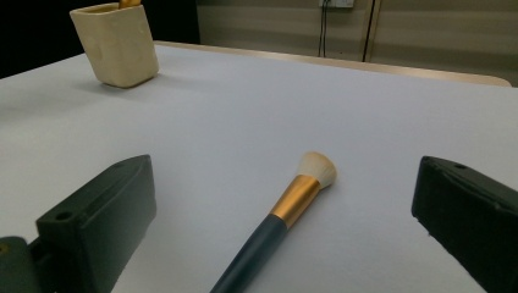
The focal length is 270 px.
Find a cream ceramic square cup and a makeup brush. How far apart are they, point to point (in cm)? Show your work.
Cream ceramic square cup: pixel (113, 28), depth ≈ 36.1 cm
Makeup brush: pixel (315, 176), depth ≈ 20.6 cm
Gap across the image ≈ 30.6 cm
Depth gap = 36.1 - 20.6 = 15.5 cm
Straight-line distance = sqrt(gap across the image^2 + depth gap^2) = sqrt(30.6^2 + 15.5^2) = 34.3 cm
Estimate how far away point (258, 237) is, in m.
0.168
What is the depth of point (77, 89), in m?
0.422
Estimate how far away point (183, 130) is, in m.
0.304
